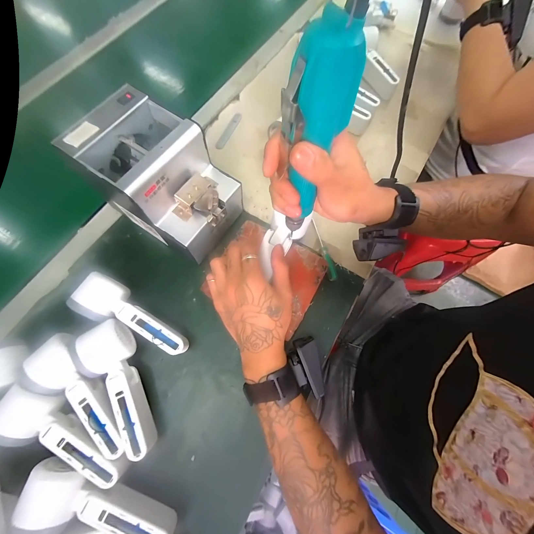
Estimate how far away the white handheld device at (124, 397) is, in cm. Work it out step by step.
Endpoints: (88, 330), (153, 445)
Actual size ≈ 16.6 cm
Size in pixels = sqrt((153 - 88)^2 + (445 - 330)^2) = 132 px
Focal length ≈ 240 px
Depth = focal length * actual size / size in pixels = 240 * 16.6 / 132 = 30.2 cm
